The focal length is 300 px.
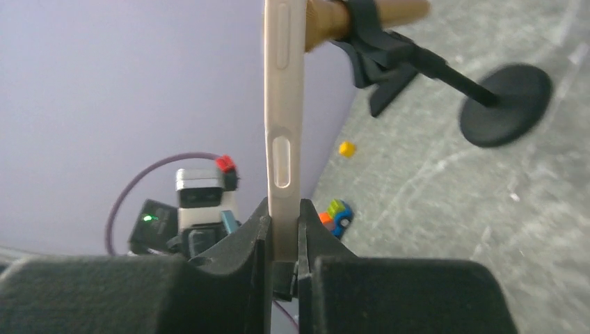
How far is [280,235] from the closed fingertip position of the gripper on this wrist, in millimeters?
34

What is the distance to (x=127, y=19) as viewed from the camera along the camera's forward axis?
664mm

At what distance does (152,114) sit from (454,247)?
68.6 cm

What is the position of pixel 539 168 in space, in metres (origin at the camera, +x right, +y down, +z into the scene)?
(0.250, 0.003, 0.312)

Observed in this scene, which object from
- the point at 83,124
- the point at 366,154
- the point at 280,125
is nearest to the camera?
the point at 280,125

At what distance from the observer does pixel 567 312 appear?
25.2cm

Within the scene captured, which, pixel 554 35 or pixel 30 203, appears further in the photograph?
pixel 30 203

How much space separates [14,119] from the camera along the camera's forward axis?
654 millimetres

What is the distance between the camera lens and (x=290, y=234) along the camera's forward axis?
0.384 feet

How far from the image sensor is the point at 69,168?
2.302ft

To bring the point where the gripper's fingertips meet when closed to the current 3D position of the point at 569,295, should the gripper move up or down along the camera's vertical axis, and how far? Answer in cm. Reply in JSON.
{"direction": "down", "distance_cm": 9.2}

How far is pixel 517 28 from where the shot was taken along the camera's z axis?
1.303ft

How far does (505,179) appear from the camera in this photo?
341 mm

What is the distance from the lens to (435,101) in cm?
49.8

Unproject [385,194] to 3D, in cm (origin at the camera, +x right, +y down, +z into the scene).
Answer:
(15.0, 5.1, 53.5)

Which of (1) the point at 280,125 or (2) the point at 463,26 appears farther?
(2) the point at 463,26

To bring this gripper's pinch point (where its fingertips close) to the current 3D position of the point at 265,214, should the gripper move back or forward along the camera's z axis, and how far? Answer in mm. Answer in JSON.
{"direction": "back", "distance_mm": 33}

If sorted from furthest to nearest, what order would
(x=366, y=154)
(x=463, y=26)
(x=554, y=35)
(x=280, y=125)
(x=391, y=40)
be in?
(x=366, y=154) → (x=463, y=26) → (x=554, y=35) → (x=391, y=40) → (x=280, y=125)

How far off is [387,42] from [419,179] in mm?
256

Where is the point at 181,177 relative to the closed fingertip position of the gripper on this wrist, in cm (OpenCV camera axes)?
(-10.4, -0.7, 13.1)

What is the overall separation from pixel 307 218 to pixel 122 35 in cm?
75.3

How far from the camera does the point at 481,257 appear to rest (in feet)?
1.101

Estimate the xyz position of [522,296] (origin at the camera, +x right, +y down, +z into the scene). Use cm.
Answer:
(21.3, 12.5, 28.5)

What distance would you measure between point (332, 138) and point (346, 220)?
30.5 centimetres

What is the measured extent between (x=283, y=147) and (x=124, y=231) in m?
0.815

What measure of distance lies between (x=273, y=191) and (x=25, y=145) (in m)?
0.828

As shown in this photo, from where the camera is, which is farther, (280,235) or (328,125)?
(328,125)
